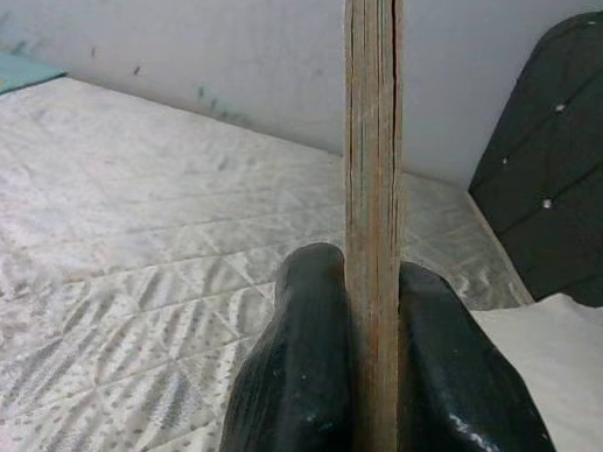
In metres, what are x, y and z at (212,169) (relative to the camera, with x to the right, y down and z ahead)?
(-0.197, -0.126, 1.091)

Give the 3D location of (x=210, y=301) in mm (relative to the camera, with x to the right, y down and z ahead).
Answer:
(-133, 111, 706)

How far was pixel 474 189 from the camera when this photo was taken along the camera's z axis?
1.36 meters

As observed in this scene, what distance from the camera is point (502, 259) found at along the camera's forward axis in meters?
1.08

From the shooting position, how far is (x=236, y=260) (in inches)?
31.96

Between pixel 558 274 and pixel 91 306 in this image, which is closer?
pixel 91 306

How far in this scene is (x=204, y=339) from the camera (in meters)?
0.64

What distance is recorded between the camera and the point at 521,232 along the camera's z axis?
41.49 inches

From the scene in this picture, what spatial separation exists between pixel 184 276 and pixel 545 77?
0.96 metres

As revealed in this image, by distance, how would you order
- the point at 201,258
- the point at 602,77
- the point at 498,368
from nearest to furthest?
the point at 498,368 → the point at 201,258 → the point at 602,77

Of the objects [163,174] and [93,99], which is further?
[93,99]

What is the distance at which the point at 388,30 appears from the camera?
80 mm

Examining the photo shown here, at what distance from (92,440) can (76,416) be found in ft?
0.12

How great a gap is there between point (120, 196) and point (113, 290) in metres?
0.27

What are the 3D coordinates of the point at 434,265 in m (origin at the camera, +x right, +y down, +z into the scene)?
(0.278, 0.082, 0.975)

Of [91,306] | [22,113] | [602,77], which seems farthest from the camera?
[22,113]

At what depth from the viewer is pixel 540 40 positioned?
120.8 cm

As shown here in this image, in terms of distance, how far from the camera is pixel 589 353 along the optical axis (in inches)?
21.54

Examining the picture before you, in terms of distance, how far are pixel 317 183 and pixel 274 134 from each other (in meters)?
0.30

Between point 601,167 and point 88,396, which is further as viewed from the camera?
point 601,167

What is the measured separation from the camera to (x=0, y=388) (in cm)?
50.9

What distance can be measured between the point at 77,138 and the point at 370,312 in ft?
3.65

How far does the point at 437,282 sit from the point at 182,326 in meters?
0.61
